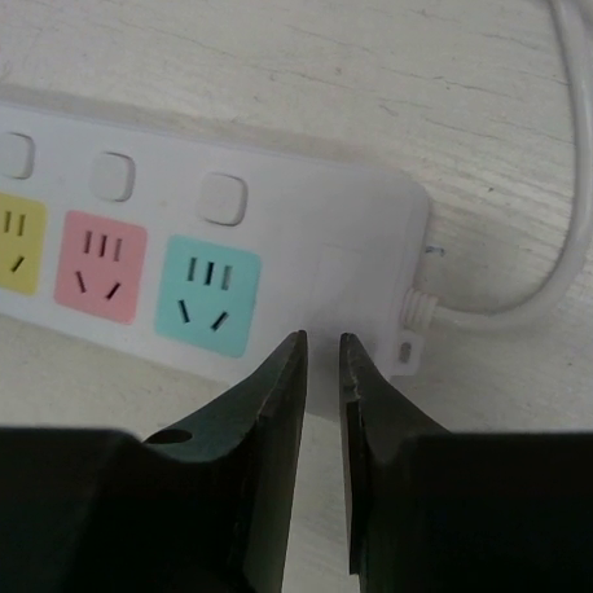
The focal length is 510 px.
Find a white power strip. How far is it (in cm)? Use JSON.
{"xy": [180, 253], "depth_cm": 16.4}
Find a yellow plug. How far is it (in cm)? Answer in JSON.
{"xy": [8, 224], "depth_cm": 18.1}
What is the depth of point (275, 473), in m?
0.090
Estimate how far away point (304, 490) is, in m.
0.194
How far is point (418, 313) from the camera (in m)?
0.161
